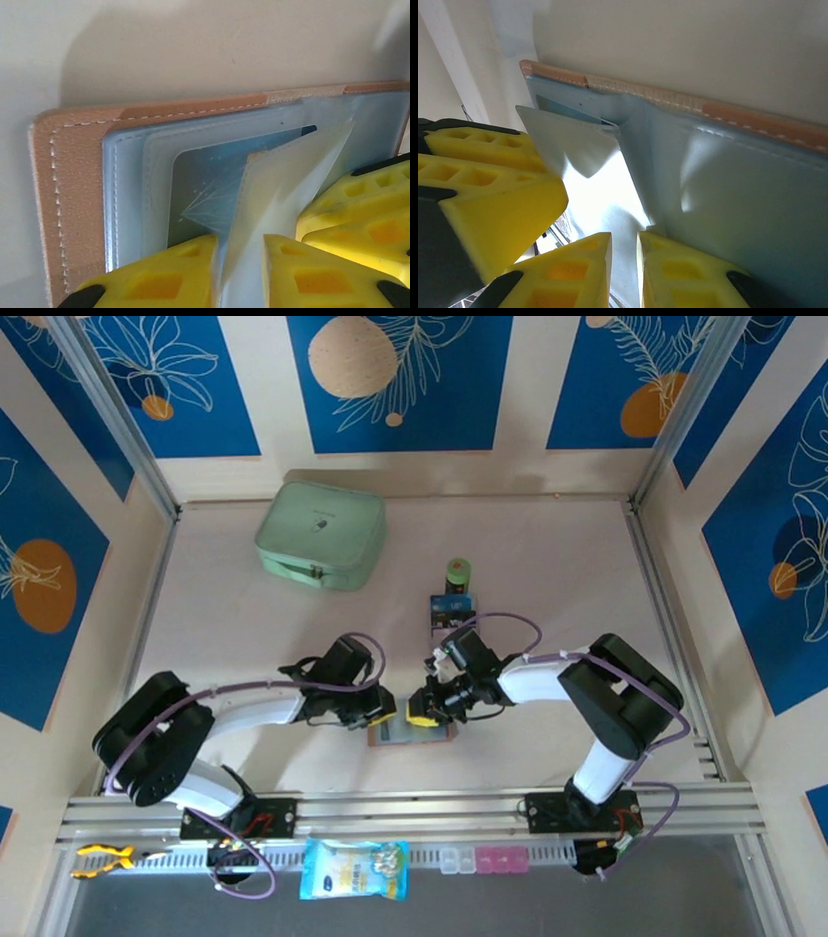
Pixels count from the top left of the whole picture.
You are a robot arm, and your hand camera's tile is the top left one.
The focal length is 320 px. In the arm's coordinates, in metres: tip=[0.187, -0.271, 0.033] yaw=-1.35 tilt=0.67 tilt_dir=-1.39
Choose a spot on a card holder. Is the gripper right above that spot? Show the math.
Card holder: pixel (65, 182)
Where the gripper would land: (219, 229)
Offset right in the picture ≈ -0.037 m
Offset up in the picture ≈ 0.033 m
Picture right, in the arm's axes = (cos(yaw), sin(yaw)) = (cos(-1.35), sin(-1.35)) = (0.219, -0.976)
Picture up, in the arm's axes = (-sin(yaw), cos(yaw)) = (0.976, 0.219)
Move = offset right × picture right + offset up × picture up = -0.037 × (0.219, -0.976) + 0.033 × (0.976, 0.219) = (0.024, 0.043) m
New position = tip + move = (0.187, -0.271) + (0.024, 0.043) = (0.211, -0.228) m
Distance to move = √(0.024² + 0.043²) = 0.049 m
Lined up (within 0.02 m)? 0.049 ≥ 0.02, so no
